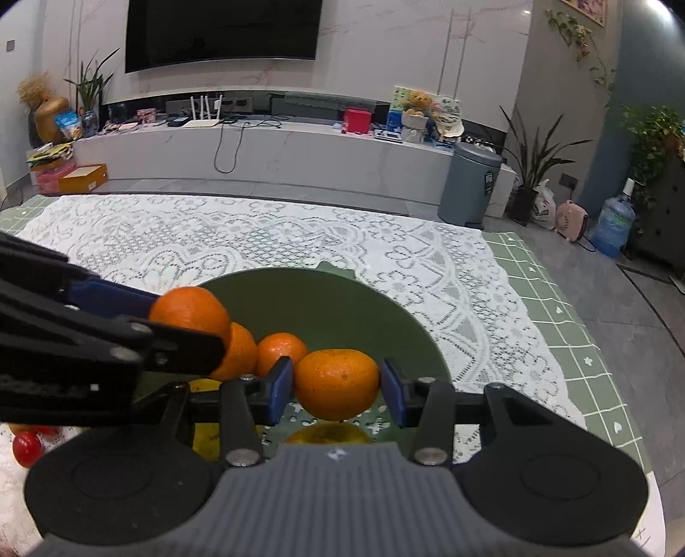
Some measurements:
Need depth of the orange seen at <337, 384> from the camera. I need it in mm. From where the picture was taken, the orange seen at <337, 384> is about 132mm away.
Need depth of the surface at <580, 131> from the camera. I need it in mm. From where the picture was taken, the surface at <580, 131> is about 1496mm away.
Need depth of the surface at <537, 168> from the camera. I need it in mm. From where the picture was taken, the surface at <537, 168> is about 1535mm away.
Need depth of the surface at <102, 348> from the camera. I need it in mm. From where the picture was taken, the surface at <102, 348> is about 60mm away.
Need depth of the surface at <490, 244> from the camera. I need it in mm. From where the picture was taken, the surface at <490, 244> is about 506mm away.
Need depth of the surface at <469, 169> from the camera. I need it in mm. From where the picture was taken, the surface at <469, 169> is about 1341mm away.
